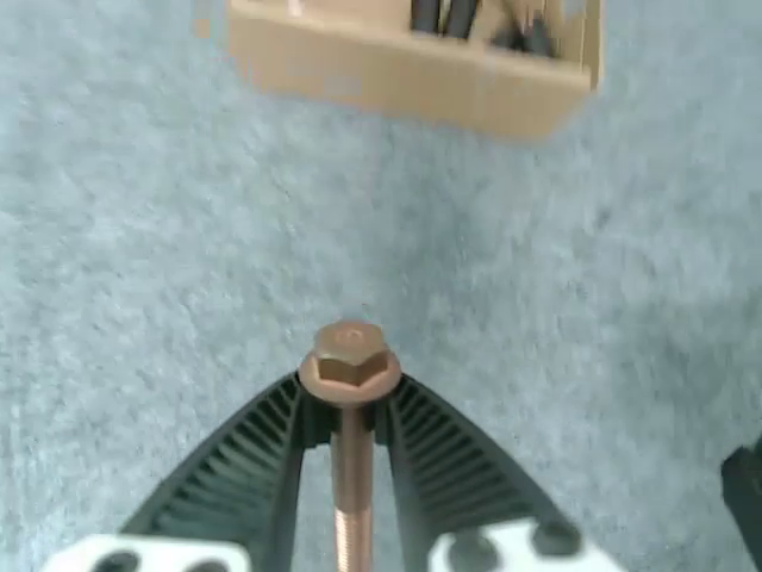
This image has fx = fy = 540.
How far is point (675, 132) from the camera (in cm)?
35.6
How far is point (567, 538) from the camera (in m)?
0.072
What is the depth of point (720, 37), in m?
0.375
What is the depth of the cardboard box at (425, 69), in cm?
28.6
